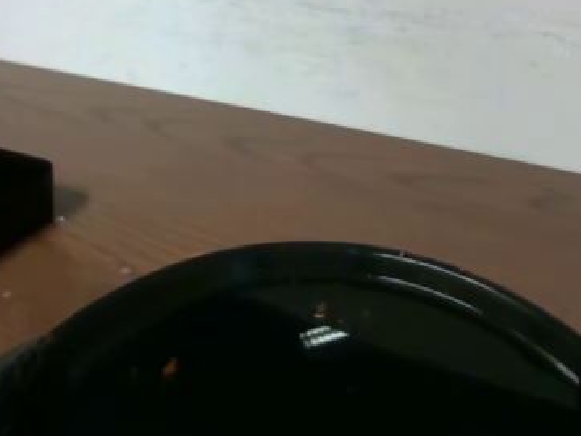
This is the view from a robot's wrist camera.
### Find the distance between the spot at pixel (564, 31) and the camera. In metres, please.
0.489 metres.

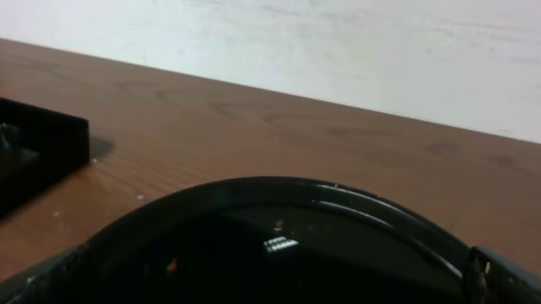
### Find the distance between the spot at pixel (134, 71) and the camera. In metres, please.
0.714 metres.

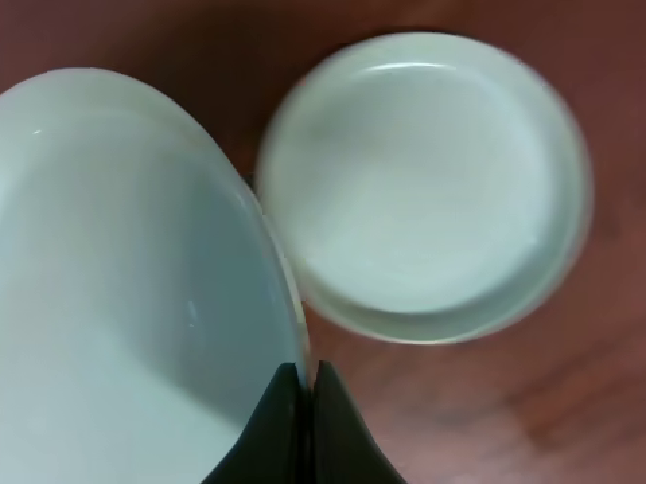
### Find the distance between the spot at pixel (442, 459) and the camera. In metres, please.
0.268 metres.

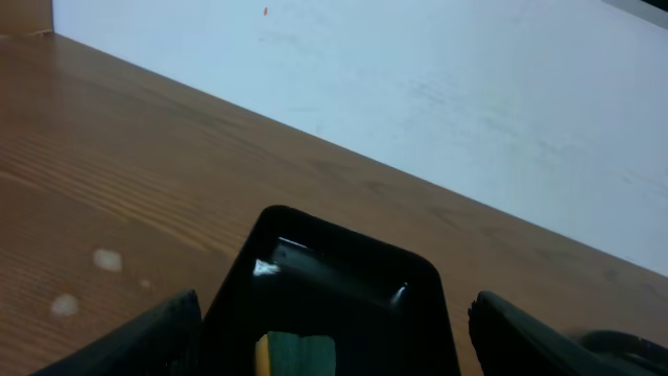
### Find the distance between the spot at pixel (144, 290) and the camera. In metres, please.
0.258 metres.

